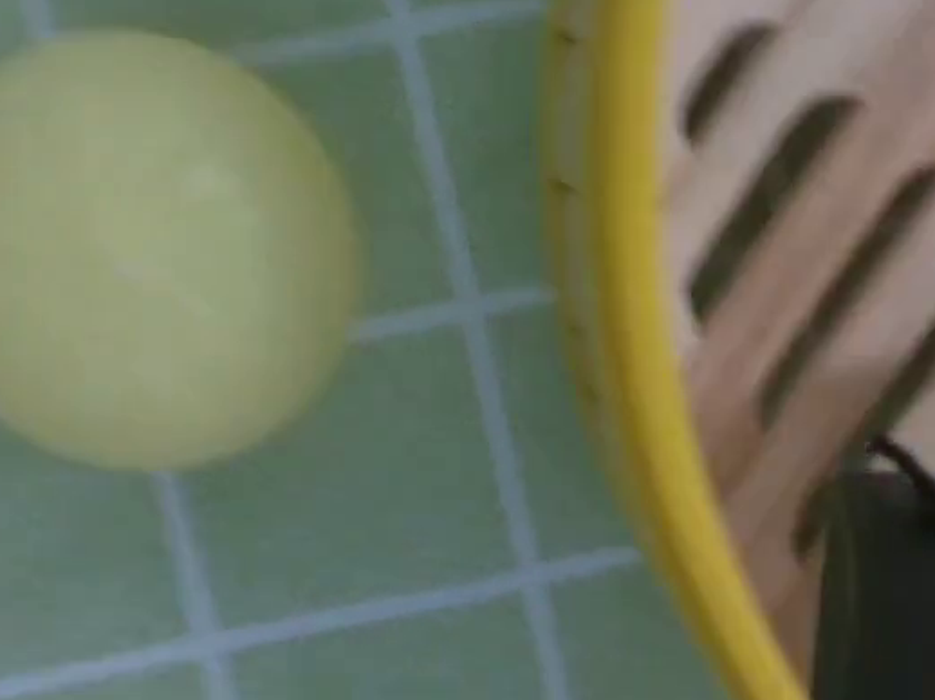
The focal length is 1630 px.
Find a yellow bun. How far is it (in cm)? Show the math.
Position in the image: (129, 197)
Endpoints: (6, 62), (259, 440)
Size in the image = √((259 - 6)² + (440 - 62)²) = 455 px
Real size ≈ 5.4 cm
Distance = focal length × real size / size in the image = 1630 × 5.4 / 455 = 19.3 cm
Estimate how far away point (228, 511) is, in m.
0.228
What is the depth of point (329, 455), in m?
0.228
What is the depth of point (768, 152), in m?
0.200
